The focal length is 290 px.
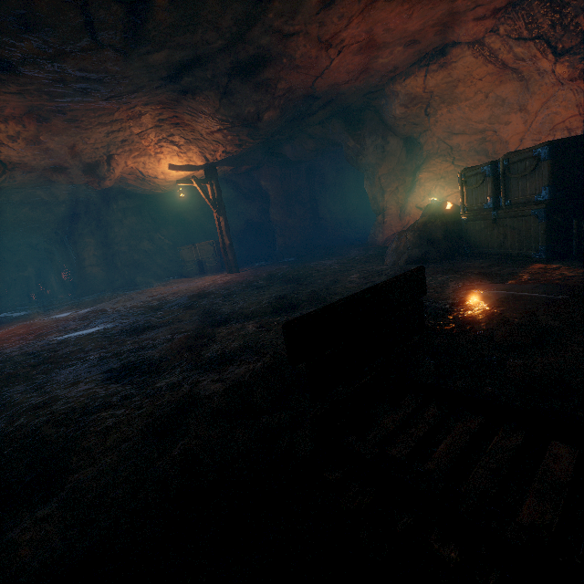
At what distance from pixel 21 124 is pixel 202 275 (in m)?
8.95

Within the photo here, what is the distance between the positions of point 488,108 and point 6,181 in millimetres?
15712

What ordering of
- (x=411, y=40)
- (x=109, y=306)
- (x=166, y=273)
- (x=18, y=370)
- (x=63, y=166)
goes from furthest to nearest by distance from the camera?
(x=166, y=273) > (x=63, y=166) > (x=109, y=306) > (x=411, y=40) > (x=18, y=370)

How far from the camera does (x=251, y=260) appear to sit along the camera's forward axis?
61.9 feet

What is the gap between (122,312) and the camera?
782 cm

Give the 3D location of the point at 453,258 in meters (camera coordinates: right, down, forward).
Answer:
(3.57, -0.74, 6.48)

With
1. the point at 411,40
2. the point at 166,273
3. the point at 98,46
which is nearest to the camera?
the point at 98,46

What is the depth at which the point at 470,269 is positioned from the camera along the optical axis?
5.04m

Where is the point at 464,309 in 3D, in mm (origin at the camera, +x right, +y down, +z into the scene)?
(1878, 194, 3188)

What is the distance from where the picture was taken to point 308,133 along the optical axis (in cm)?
1189

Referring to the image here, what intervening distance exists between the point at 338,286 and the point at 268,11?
5033mm

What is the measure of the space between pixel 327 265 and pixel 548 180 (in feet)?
19.0

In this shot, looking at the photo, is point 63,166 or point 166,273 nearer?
point 63,166

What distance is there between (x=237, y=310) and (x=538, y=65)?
28.6 feet

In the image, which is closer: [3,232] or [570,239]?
[570,239]

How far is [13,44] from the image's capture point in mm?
4125

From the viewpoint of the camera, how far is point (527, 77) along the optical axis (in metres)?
7.31

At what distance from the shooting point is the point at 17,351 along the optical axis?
514 centimetres

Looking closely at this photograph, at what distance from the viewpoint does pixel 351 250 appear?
12992 mm

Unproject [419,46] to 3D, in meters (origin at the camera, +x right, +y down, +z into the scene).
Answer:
(3.24, -6.24, 7.44)

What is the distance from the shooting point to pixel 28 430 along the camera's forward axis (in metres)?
2.24

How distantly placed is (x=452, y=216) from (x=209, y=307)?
5.98 meters

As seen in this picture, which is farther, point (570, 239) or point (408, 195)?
point (408, 195)
